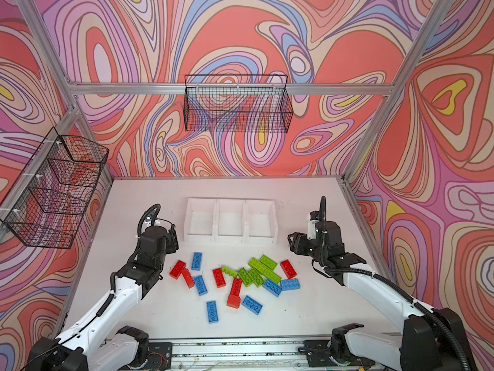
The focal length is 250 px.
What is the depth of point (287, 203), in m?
1.142
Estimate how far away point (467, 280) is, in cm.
66.5
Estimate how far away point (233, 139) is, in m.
1.132
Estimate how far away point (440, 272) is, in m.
0.749
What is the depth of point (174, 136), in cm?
110.8
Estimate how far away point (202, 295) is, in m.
0.864
